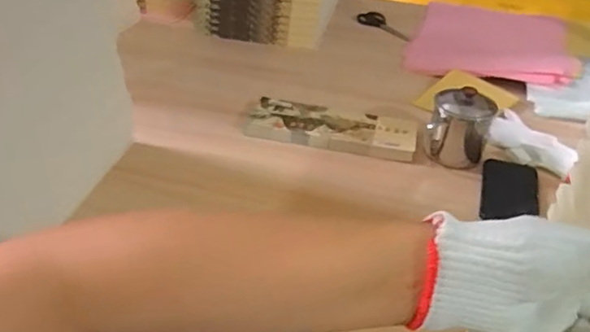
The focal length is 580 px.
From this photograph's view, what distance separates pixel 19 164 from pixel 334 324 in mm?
398

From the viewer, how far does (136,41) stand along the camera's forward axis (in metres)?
1.203

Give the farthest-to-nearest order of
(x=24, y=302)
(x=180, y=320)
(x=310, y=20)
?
(x=310, y=20)
(x=180, y=320)
(x=24, y=302)

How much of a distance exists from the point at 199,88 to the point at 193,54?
6.10 inches

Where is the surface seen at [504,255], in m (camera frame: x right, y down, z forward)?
(0.106, 0.046, 0.293)

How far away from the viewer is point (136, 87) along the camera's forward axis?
1031mm

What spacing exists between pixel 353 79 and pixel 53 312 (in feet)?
2.906

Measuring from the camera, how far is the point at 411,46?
1.224m

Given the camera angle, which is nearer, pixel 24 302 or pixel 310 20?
pixel 24 302

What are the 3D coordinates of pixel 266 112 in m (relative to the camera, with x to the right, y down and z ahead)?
(-0.047, -0.087, 0.946)

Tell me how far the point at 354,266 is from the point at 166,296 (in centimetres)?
9.8

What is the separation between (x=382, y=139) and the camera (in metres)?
0.904

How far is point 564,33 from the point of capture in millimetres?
1328

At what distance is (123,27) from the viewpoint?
126.9cm

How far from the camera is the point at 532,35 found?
132.3cm

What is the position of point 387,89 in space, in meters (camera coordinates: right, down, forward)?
(0.172, -0.141, 1.073)

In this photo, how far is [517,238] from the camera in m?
0.294

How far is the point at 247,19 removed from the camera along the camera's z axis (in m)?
1.193

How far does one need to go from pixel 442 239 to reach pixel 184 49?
996 millimetres

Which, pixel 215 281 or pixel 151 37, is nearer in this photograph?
pixel 215 281

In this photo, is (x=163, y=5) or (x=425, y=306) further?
(x=163, y=5)

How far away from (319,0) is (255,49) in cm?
16.6

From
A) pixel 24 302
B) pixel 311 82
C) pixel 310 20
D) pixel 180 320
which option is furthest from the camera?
pixel 310 20
